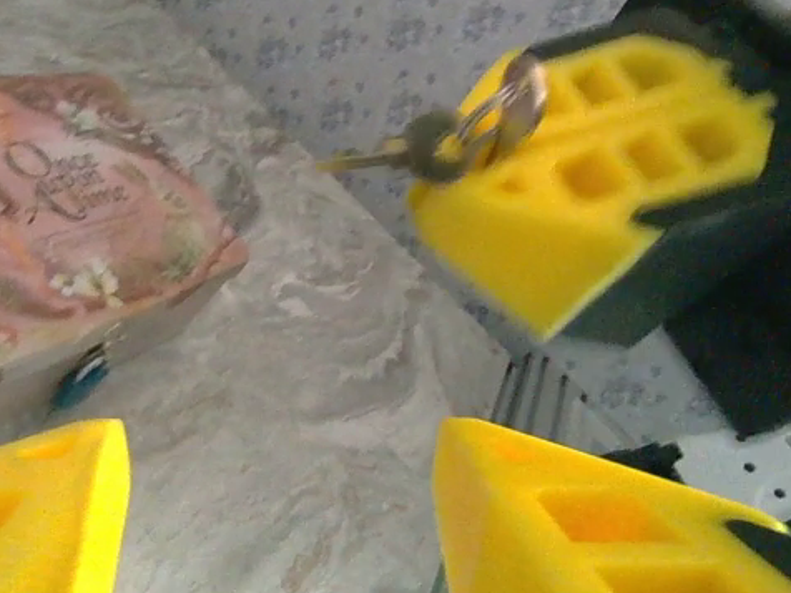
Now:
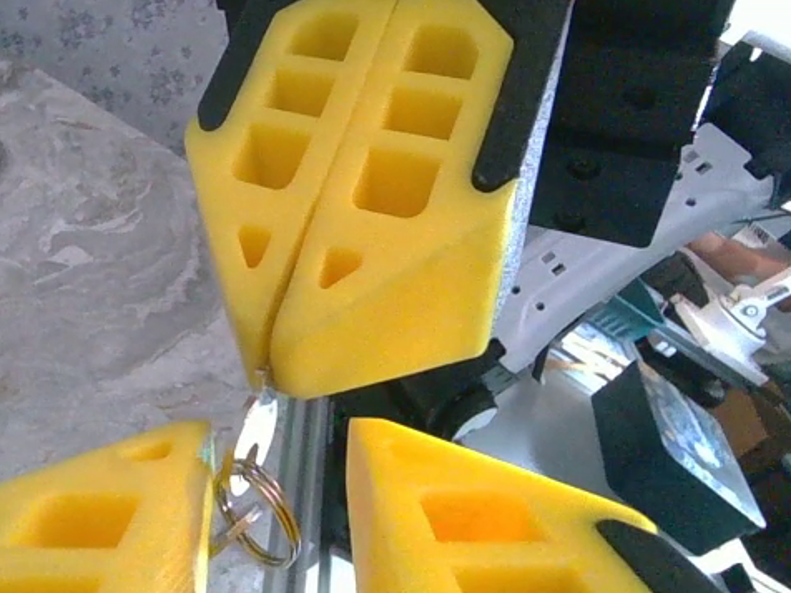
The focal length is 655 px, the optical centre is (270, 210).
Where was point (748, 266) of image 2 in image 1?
out of view
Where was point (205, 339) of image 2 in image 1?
[393, 419]
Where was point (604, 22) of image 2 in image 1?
moved
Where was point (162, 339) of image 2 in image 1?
[356, 404]
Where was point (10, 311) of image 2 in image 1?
[239, 337]
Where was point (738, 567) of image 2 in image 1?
out of view
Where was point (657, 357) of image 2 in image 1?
out of view
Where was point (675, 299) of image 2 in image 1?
out of view
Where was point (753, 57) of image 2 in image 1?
out of view
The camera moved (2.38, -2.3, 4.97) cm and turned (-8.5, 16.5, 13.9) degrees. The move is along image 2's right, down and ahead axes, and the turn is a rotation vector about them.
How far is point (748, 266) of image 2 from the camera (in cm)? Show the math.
Same point in image 1: out of view, so can't triangulate
Depth ~ 139.5 cm
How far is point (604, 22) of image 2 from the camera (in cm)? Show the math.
Same point in image 1: it moved, so can't triangulate
Depth ~ 12.5 cm
